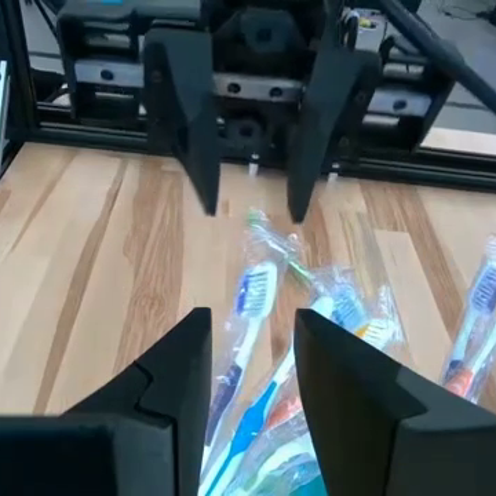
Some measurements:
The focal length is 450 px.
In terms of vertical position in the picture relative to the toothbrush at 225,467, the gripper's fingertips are further up.
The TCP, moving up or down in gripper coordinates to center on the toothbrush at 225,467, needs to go 19cm down.
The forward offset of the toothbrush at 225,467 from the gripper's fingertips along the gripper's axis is 14cm.
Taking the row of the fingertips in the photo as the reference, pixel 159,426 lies below it.
